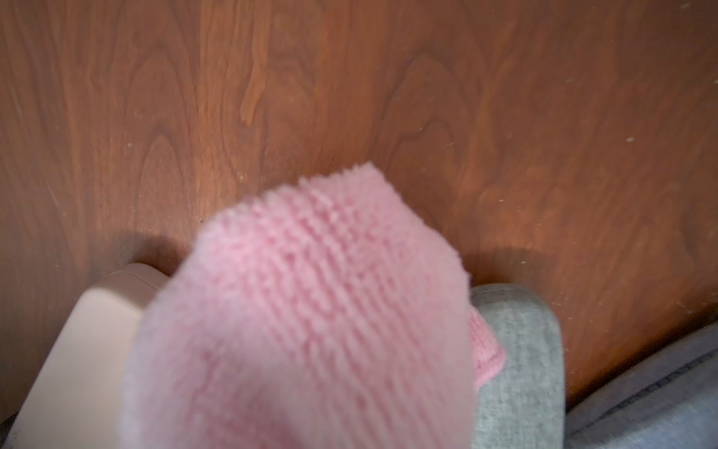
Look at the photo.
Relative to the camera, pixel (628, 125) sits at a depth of 14 cm.
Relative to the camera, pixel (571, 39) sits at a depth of 13 cm.
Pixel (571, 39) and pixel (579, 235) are 10 cm apart.
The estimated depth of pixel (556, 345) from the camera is 14 cm.
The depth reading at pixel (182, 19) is 12 cm.
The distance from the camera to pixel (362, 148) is 14 cm.
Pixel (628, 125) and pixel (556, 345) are 12 cm apart.
